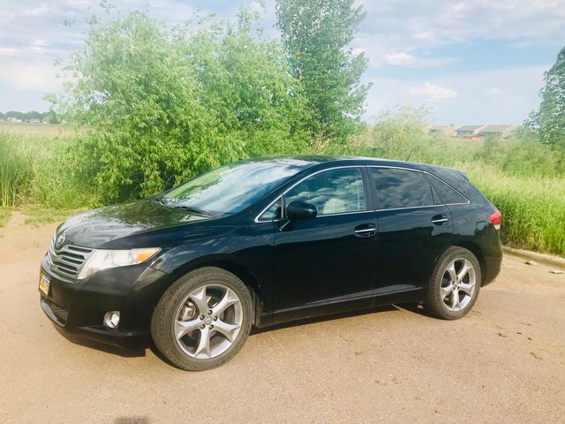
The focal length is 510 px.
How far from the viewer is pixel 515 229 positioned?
29.7ft

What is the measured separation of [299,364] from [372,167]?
2045 mm

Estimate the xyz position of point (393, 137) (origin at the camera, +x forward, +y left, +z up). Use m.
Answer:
(25.75, -5.58, 3.76)

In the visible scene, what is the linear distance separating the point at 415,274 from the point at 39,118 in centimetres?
787

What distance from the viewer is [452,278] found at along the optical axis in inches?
208

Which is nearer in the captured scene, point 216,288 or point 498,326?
point 216,288

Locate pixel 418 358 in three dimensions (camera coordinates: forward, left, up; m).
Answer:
(4.30, -1.14, -1.23)

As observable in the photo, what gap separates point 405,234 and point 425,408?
1.82 m

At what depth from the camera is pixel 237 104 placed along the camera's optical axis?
11.6 meters

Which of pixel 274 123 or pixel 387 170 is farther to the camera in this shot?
pixel 274 123

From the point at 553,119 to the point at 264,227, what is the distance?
3489cm

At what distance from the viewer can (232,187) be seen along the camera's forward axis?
4.79 metres

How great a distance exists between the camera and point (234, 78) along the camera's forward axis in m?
11.6

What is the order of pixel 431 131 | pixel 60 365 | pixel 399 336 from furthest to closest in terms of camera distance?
pixel 431 131
pixel 399 336
pixel 60 365

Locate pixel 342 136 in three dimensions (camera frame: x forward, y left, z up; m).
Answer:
(28.97, -3.43, 4.28)

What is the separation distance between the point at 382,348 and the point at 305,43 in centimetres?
2789

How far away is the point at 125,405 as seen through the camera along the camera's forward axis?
11.0 feet

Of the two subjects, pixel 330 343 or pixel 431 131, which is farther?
pixel 431 131

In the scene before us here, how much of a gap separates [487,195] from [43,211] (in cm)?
862

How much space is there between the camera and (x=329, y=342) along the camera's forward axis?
179 inches

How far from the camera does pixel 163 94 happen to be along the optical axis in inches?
361

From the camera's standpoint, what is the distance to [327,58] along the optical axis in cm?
2930

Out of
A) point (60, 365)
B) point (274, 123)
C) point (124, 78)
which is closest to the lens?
point (60, 365)
